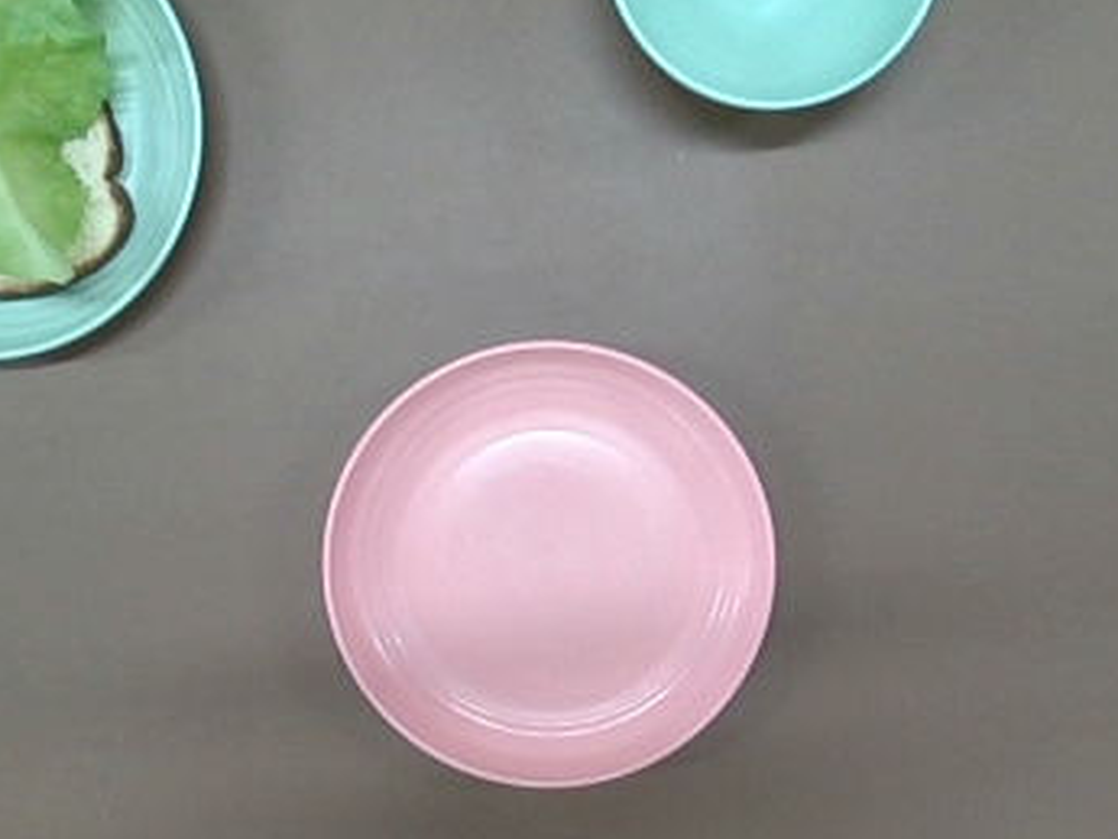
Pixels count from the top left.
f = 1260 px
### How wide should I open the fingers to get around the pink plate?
~196 mm

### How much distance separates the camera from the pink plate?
~571 mm

